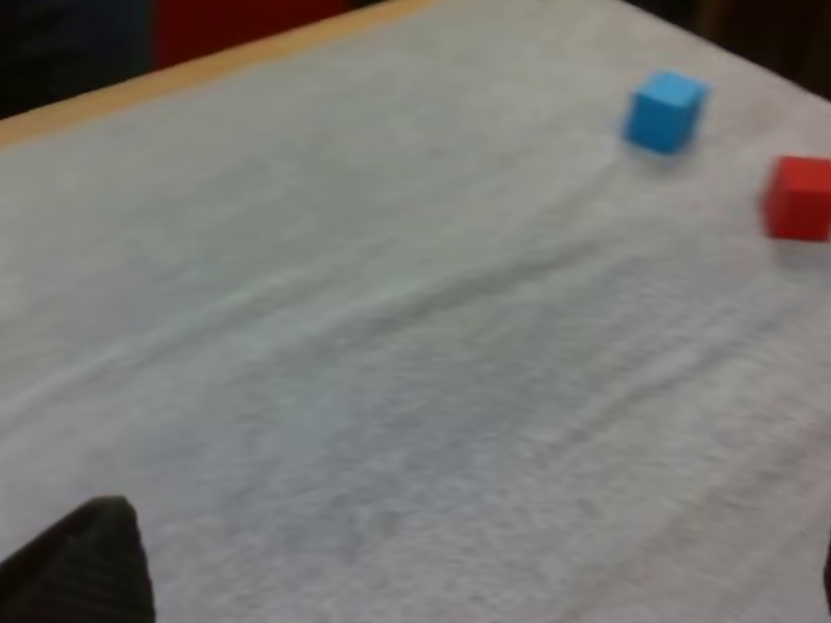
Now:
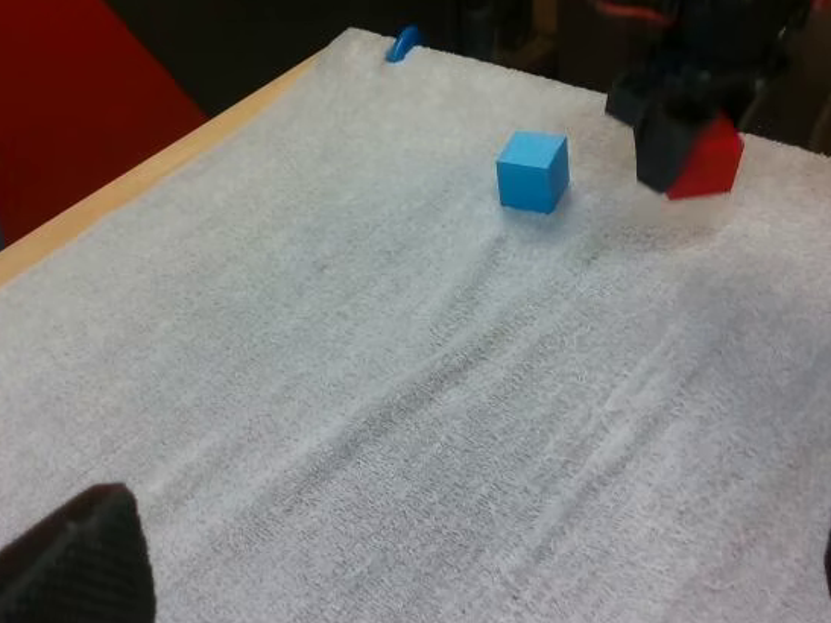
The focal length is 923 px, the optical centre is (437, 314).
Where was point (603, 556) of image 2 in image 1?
[635, 453]
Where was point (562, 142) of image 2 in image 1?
[703, 90]
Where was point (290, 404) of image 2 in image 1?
[378, 261]
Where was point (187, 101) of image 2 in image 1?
[348, 4]
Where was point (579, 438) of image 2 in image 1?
[641, 351]
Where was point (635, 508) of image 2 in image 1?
[678, 422]
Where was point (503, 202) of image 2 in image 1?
[627, 135]
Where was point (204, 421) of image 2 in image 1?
[297, 256]
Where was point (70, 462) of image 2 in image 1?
[171, 260]
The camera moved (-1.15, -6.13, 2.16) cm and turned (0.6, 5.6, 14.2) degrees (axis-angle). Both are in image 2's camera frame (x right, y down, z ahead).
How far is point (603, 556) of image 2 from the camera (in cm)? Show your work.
In image 1: (635, 453)
Lens distortion: small
Without the rotation = (635, 453) rotated by (-0.6, -5.6, -14.2) degrees = (572, 419)
Shift in y = 419 - 556 = -137 px
Pixels from centre = 419 - 314 = 105 px
Depth = (focal length * move down - pixels from centre * move ahead) / shift = (923 * (-6.13) - 105 * 2.16) / (-137) = (-5657.99 - 226.8) / (-137) = -5884.79 / (-137) = 43.0 cm
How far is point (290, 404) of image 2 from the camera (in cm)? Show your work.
In image 1: (378, 261)
Lens distortion: small
Without the rotation = (378, 261) rotated by (-0.6, -5.6, -14.2) degrees = (277, 298)
Shift in y = 298 - 404 = -106 px
Pixels from centre = 298 - 314 = -16 px
Depth = (focal length * move down - pixels from centre * move ahead) / shift = (923 * (-6.13) - (-16) * 2.16) / (-106) = (-5657.99 - (-34.56)) / (-106) = -5623.43 / (-106) = 53.1 cm
